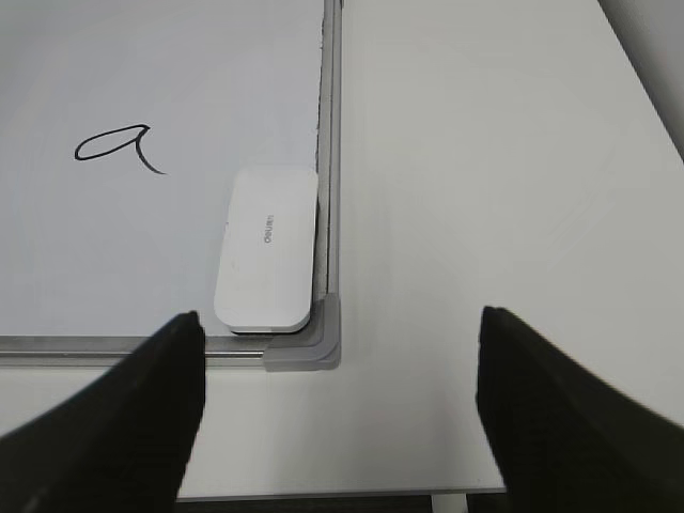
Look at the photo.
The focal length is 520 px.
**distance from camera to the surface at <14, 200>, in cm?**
I'd say 40.3 centimetres.

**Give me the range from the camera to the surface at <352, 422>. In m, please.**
Estimated at 0.307 metres.

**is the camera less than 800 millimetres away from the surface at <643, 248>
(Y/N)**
Y

